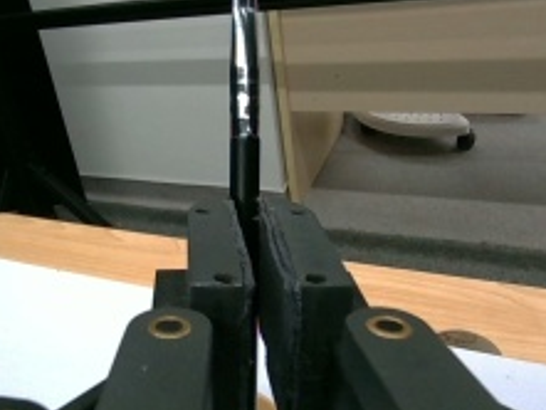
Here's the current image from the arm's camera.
Operator: Does the point at (418,277) or the point at (295,119) sit farther from the camera? Tell me briefly.
Robot: Looks like the point at (295,119).
Operator: Of the point at (80,142) and the point at (213,48), which is a longer way from the camera? Tell me briefly.
Robot: The point at (80,142).
Operator: Find the depth of the point at (525,23). Tell me briefly.
Robot: Close to 125cm.
Operator: What is the distance between the camera and the point at (441,169)? Tell me briefly.
Robot: About 183cm.
Operator: Under 300cm from the camera, the point at (312,100)? Reply YES or NO.
Robot: YES
